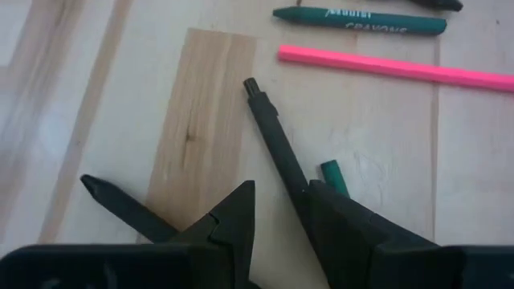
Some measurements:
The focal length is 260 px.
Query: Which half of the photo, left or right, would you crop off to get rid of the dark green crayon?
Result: right
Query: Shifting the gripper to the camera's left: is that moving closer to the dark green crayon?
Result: no
